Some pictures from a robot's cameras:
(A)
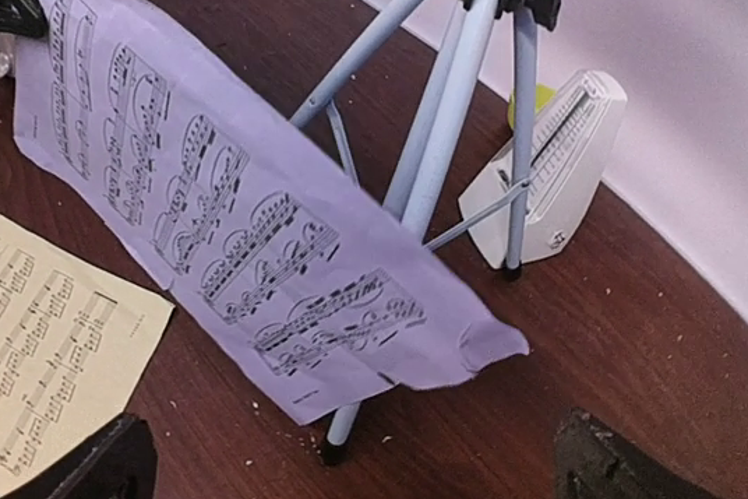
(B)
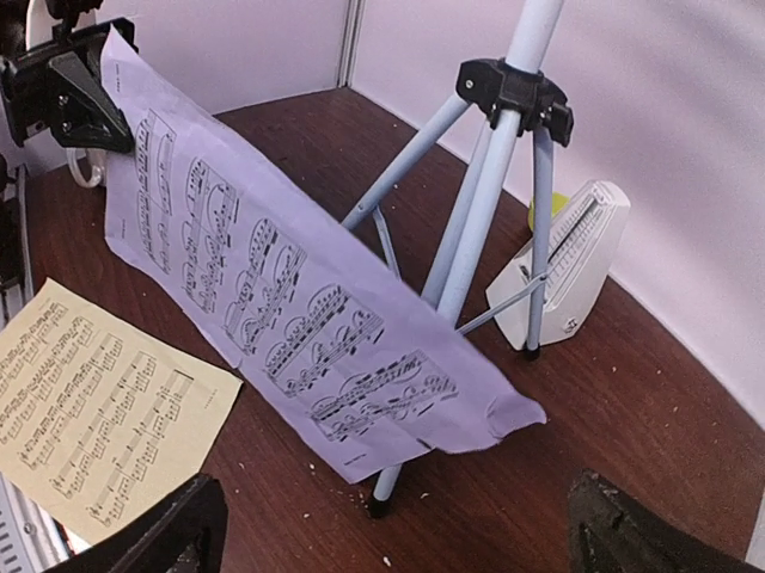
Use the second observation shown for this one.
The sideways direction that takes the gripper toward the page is left.
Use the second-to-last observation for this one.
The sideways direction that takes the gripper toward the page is left.
